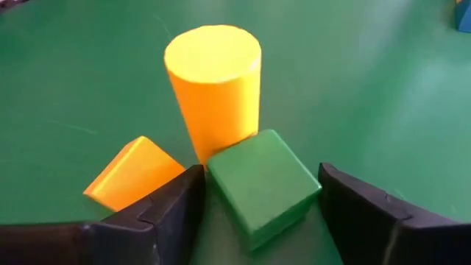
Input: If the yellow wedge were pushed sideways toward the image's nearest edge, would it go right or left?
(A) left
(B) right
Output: A
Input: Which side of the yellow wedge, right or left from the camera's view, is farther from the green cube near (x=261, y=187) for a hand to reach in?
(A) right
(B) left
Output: B
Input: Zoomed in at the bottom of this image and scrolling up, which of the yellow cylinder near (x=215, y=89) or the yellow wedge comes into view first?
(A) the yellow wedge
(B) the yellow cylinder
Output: A
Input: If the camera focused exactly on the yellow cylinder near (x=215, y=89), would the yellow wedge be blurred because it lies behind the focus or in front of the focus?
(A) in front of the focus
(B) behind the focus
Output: B
